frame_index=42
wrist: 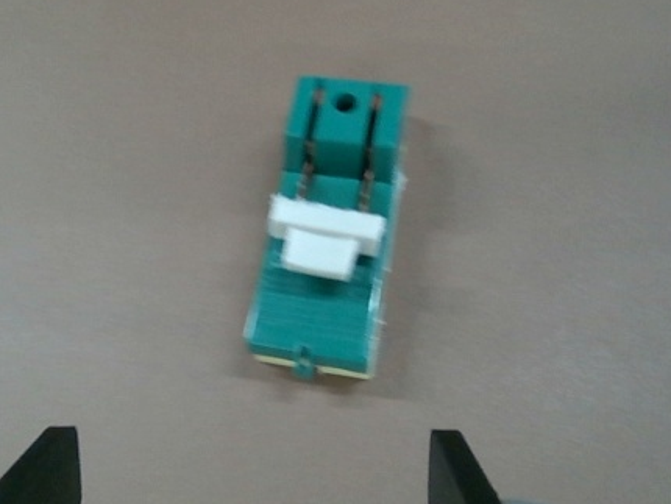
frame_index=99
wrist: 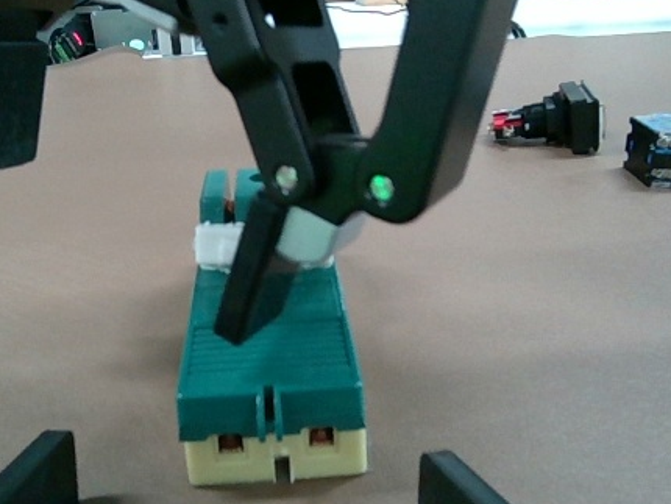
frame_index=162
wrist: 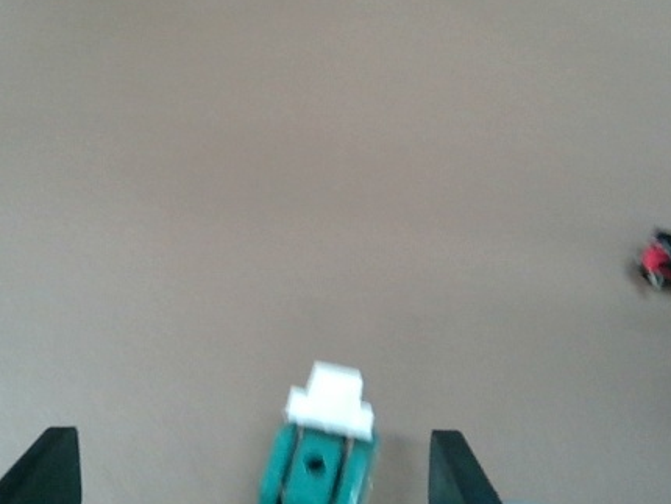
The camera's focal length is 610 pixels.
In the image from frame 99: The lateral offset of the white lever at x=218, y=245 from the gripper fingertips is 0.4 in to the left.
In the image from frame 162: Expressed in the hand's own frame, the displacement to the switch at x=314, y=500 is 0.8 in to the right, 2.1 in down and 3.1 in forward.
